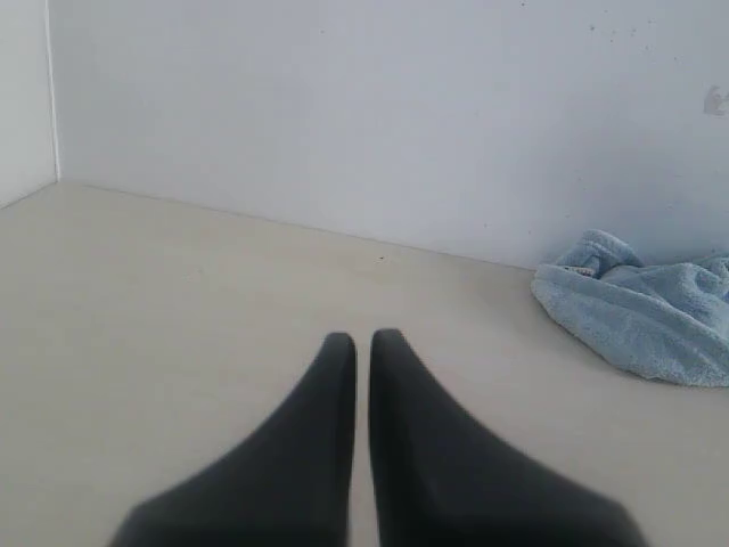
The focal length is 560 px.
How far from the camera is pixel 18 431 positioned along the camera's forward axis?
349 millimetres

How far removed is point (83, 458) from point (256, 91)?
43.3cm

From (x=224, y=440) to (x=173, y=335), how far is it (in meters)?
0.125

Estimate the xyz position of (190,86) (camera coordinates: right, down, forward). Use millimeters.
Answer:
(-198, -186, 649)

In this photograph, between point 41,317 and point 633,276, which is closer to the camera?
point 41,317

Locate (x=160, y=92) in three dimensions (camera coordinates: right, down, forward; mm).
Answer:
(-235, -180, 656)

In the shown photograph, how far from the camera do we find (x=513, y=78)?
2.002 ft

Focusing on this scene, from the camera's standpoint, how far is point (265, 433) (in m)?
0.076

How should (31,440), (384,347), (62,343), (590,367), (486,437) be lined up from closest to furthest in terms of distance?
1. (486,437)
2. (384,347)
3. (31,440)
4. (62,343)
5. (590,367)

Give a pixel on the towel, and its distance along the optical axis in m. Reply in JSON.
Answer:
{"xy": [644, 308], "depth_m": 0.520}

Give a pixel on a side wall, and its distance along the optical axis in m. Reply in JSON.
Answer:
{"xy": [22, 91], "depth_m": 0.621}

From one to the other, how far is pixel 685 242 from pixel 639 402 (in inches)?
10.87

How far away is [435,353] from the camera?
19.58 inches

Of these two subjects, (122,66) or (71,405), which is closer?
(71,405)

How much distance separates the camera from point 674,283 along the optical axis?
0.548m

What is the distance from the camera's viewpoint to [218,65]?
63.5 cm

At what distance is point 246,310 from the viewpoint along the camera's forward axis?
1.679ft

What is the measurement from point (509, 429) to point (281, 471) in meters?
0.392

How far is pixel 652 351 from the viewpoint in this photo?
0.508m
